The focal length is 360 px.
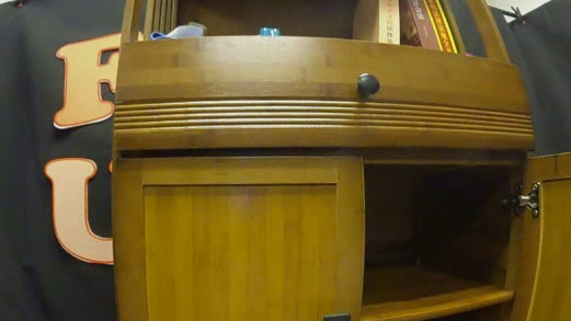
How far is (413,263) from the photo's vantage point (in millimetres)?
734

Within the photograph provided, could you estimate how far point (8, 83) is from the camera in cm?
84.0

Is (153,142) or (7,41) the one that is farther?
(7,41)

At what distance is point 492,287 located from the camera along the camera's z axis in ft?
1.552

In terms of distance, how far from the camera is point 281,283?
0.374m

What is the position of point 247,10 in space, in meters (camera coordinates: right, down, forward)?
(-0.084, -0.457, 0.859)

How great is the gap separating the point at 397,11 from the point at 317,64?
0.372 metres

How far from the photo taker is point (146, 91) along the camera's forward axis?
0.373 meters

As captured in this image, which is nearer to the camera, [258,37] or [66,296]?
[258,37]

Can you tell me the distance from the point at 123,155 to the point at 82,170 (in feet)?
2.011

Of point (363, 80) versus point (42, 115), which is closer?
point (363, 80)

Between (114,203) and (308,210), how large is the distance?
0.716ft

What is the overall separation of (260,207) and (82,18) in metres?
1.062

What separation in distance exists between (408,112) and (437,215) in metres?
0.386

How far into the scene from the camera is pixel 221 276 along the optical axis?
36.2 cm

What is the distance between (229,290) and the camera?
0.362m

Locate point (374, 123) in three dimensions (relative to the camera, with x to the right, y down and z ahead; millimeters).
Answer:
(106, -50, 405)

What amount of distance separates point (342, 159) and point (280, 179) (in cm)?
7.8

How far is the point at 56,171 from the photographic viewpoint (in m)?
0.833

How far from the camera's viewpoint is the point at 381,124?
40.6 cm

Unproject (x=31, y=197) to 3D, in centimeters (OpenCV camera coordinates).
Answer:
(-73.2, 11.4, 81.8)
